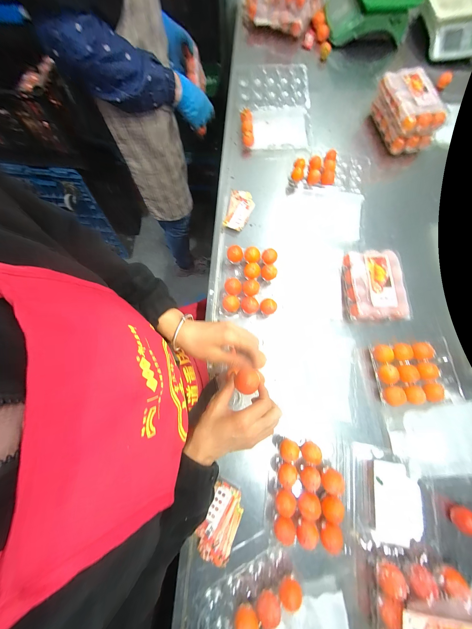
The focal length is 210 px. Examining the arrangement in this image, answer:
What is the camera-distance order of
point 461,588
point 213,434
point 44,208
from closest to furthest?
1. point 44,208
2. point 213,434
3. point 461,588

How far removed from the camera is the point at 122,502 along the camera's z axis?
16.4cm

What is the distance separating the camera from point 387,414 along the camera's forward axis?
0.495 metres

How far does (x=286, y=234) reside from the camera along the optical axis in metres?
0.625

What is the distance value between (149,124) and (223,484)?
0.931 meters

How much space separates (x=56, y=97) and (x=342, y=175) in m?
1.061

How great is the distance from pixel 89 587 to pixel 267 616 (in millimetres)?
450

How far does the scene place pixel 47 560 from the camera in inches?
4.68

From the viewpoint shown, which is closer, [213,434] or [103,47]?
[213,434]

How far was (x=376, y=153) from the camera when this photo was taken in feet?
2.431

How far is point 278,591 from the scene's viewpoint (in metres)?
0.392

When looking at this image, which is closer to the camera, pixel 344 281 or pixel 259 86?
pixel 344 281

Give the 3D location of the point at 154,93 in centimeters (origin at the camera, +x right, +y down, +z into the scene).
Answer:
(-20.5, -55.6, 53.6)

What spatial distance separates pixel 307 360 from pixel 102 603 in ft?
1.669

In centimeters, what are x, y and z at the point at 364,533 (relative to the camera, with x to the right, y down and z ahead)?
(25.6, 43.4, 42.3)

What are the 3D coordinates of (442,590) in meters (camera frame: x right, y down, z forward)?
(0.358, 0.479, 0.369)

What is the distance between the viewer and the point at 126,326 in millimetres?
223

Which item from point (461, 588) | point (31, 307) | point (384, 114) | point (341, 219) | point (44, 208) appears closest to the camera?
point (31, 307)

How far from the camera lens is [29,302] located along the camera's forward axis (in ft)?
0.479

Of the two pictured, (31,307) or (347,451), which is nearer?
(31,307)

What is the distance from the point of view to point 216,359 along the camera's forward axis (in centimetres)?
33.5

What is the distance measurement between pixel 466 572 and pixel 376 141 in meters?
1.148

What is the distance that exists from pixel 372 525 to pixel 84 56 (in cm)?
107.4
